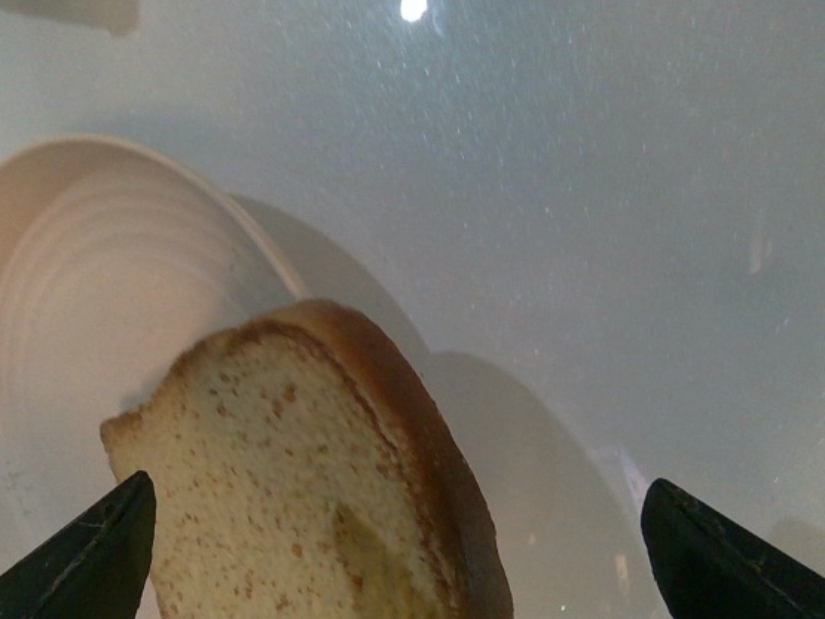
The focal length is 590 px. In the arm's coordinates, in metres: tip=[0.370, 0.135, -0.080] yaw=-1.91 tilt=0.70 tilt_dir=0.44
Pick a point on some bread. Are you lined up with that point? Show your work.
Bread: at (320, 523)
Spot straight below the gripper: (429, 479)
Error right in the picture ≈ -0.029 m
Error up in the picture ≈ -0.016 m
Picture right, in the arm's axes = (cos(yaw), sin(yaw)) = (cos(-1.91), sin(-1.91)) = (-0.333, -0.943)
Picture up, in the arm's axes = (-sin(yaw), cos(yaw)) = (0.943, -0.333)
Move = error right × picture right + error up × picture up = -0.029 × (-0.333, -0.943) + (-0.016) × (0.943, -0.333) = (-0.005, 0.033) m
New position = tip + move = (0.370, 0.135) + (-0.005, 0.033) = (0.365, 0.168) m
Length of the move = √((-0.005)² + 0.033²) = 0.033 m
Lined up (within 0.02 m)? 0.033 ≥ 0.02, so no
